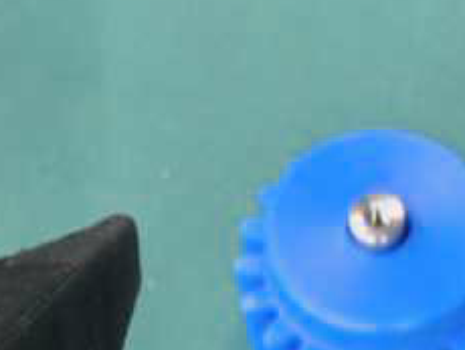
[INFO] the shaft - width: 0.5 in
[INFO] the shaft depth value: 11.0 in
